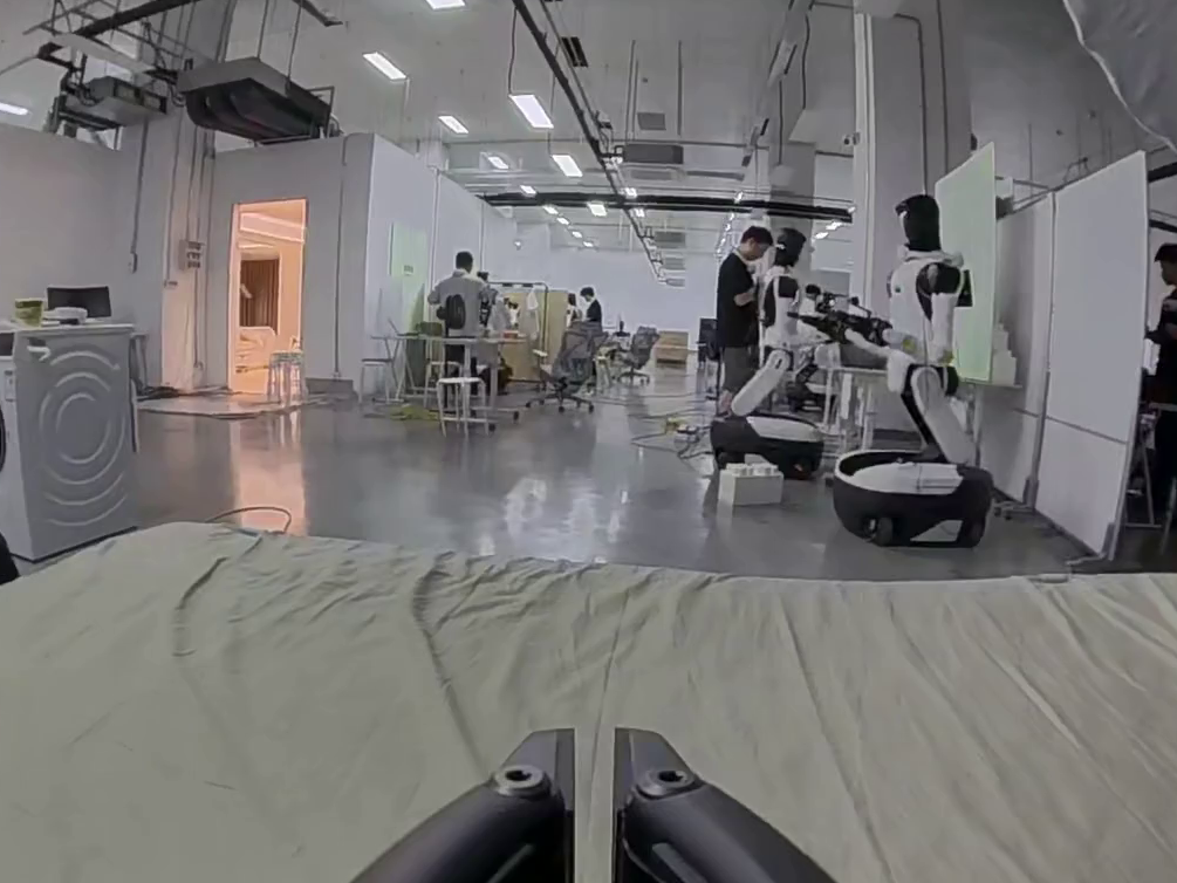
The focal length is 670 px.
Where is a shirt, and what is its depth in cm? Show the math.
Position in the image: (736, 321)
Edges: (736, 254), (736, 347)
Apparent size = 347 - 254 = 93 px
True size ≈ 65.9 cm
Depth = focal length · true size / apparent size = 670 · 65.9 / 93 = 474.8 cm
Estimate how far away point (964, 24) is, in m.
5.009
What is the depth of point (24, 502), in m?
1.770
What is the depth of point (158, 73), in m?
5.363
